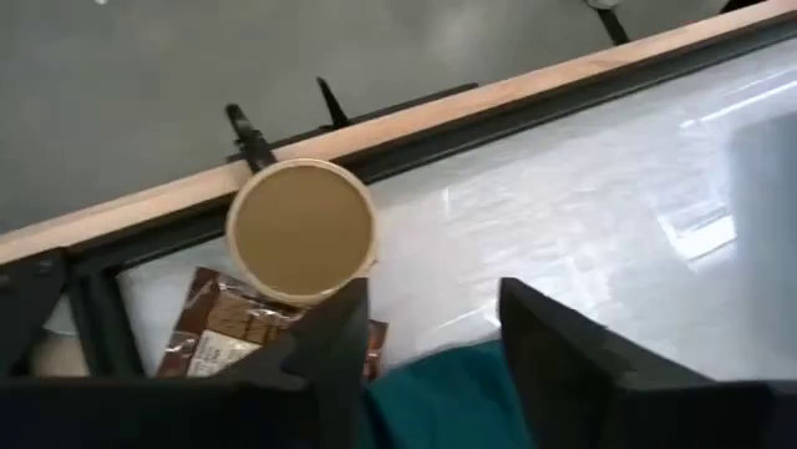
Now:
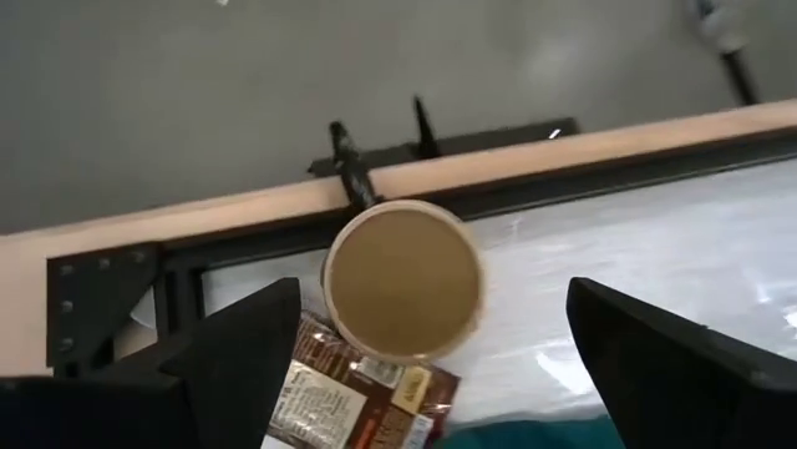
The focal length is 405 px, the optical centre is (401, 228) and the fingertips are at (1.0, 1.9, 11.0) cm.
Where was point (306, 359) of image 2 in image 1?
[240, 334]
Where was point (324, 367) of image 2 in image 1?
[258, 338]
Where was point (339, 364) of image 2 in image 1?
[271, 333]
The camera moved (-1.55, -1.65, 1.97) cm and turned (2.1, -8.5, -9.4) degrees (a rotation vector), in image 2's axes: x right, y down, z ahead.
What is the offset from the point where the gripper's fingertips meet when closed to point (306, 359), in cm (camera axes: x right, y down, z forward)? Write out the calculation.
Same point in image 1: (240, 334)
Lens distortion: small
Without the rotation = (240, 334) rotated by (-2.1, 8.5, 9.4) degrees = (289, 322)
Parallax in y = 322 − 359 = -37 px
Pixels from centre = 322 − 228 = 94 px
Depth = (focal length × move down − pixels from centre × move ahead) ÷ parallax = (405 × (-1.65) − 94 × 1.97) ÷ (-37) = (-668.25 − 185.18) ÷ (-37) = -853.43 ÷ (-37) = 23.1 cm
Right of the camera = (x − centre x) × depth ÷ focal length = (306 − 401) × 23.1 ÷ 405 = -5.4 cm
Down from the camera = (y − centre y) × depth ÷ focal length = (359 − 228) × 23.1 ÷ 405 = 7.5 cm
From the fingertips = (right, down, depth) − fingertips = (-5.4, 7.5, 23.1) − (1.0, 1.9, 11.0) = (-6.4, 5.6, 12.1) cm
If I closed now, would that point be between the fingertips? no
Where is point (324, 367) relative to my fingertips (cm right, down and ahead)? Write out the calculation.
Same point in image 1: (258, 338)
Lens distortion: small
Without the rotation = (258, 338) rotated by (-2.1, 8.5, 9.4) degrees = (305, 330)
Parallax in y = 330 − 367 = -37 px
Pixels from centre = 330 − 228 = 102 px
Depth = (focal length × move down − pixels from centre × move ahead) ÷ parallax = (405 × (-1.65) − 102 × 1.97) ÷ (-37) = (-668.25 − 200.94) ÷ (-37) = -869.19 ÷ (-37) = 23.5 cm
Right of the camera = (x − centre x) × depth ÷ focal length = (324 − 401) × 23.5 ÷ 405 = -4.5 cm
Down from the camera = (y − centre y) × depth ÷ focal length = (367 − 228) × 23.5 ÷ 405 = 8.1 cm
From the fingertips = (right, down, depth) − fingertips = (-4.5, 8.1, 23.5) − (1.0, 1.9, 11.0) = (-5.5, 6.2, 12.5) cm
If I closed now, would that point be between the fingertips? no
